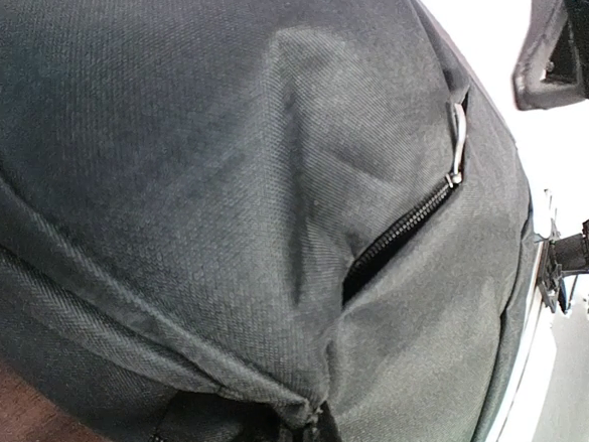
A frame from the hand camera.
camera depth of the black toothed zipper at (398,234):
0.102 m
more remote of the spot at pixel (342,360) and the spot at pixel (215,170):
the spot at pixel (342,360)
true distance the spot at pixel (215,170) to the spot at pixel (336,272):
0.039 m
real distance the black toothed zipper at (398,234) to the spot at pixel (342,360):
0.042 m
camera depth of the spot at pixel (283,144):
0.080 m
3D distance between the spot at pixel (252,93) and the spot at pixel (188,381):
0.065 m
